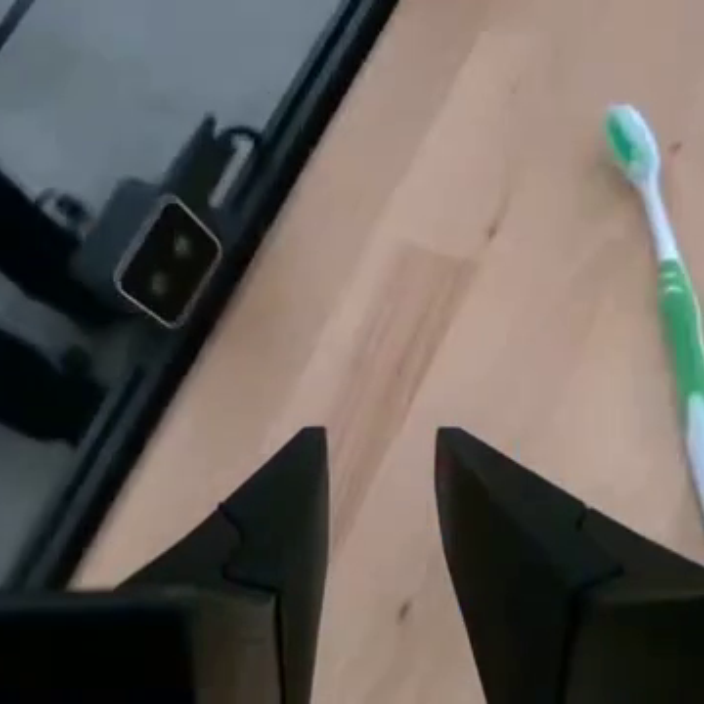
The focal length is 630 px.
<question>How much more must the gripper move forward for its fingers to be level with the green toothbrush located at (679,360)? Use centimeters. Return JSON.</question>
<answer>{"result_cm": 10.5}</answer>
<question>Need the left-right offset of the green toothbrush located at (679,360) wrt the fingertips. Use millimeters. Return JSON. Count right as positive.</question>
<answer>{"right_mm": 109}</answer>
